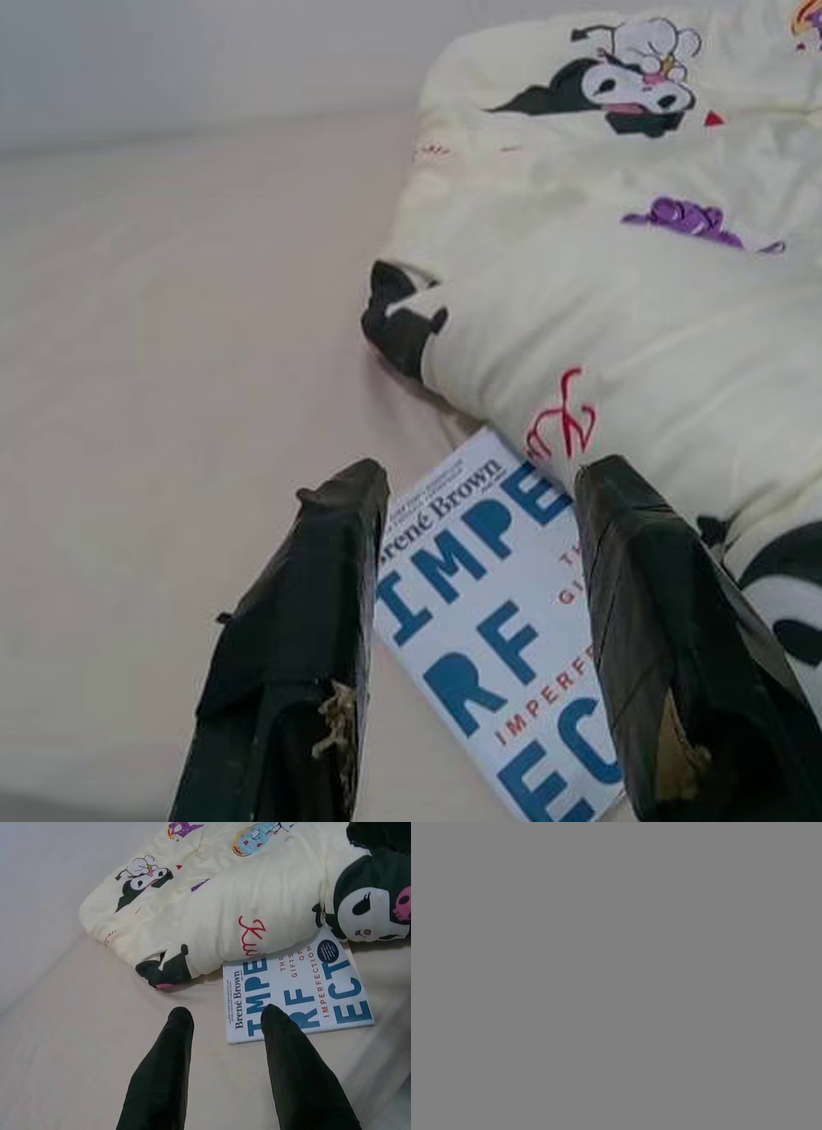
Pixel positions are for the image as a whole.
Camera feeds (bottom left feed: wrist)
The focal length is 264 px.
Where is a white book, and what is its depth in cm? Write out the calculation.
Position in the image: (297, 990)
Edges: (223, 992), (356, 974)
Size in pixels = √((356 - 223)² + (992 - 974)²) = 134 px
Actual size ≈ 19.7 cm
Distance from the camera = focal length · actual size / size in pixels = 264 · 19.7 / 134 = 38.8 cm
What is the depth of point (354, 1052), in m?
0.322
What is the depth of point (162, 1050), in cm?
7.5
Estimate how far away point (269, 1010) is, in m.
0.103
